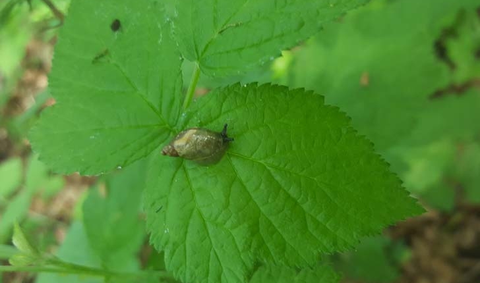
how far away is the snail shell at [199, 145] from the plant stem at [192, 87]
Roughly is fine. Answer in a sentence.

The direct distance between the plant stem at [192, 87] and the snail shell at [199, 145] works out to 2 cm.

Tell me the distance from the viewpoint to the plant stem at [192, 87]. Roughly is fine. Answer in a sentence.

From the viewpoint of this photo, the plant stem at [192, 87] is 17 cm away.

